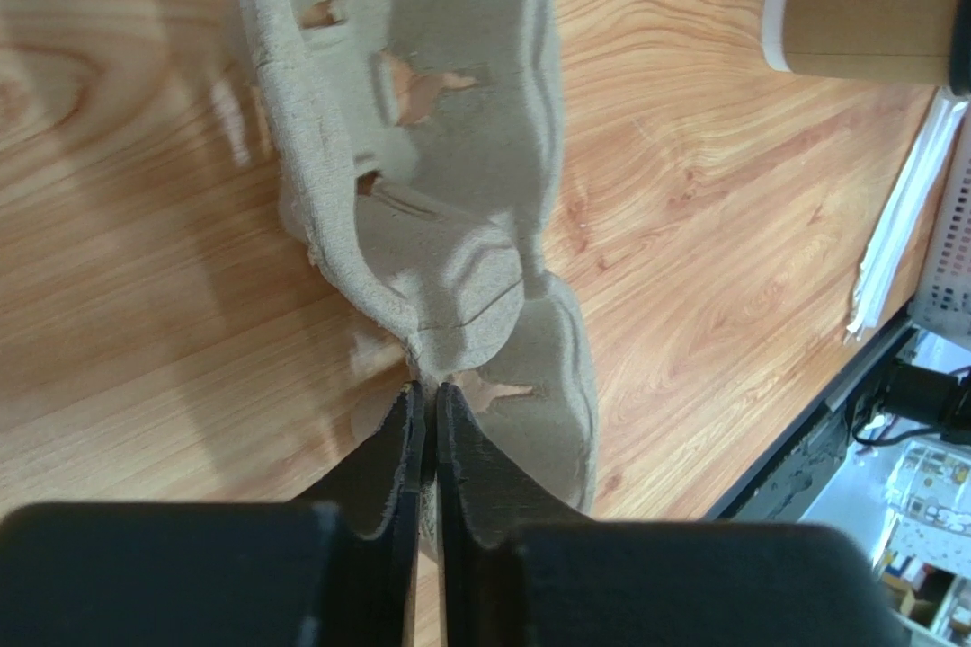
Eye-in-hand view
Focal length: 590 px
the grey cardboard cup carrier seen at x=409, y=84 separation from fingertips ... 0.096 m
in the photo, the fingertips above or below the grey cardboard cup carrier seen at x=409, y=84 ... below
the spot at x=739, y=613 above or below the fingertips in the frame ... below
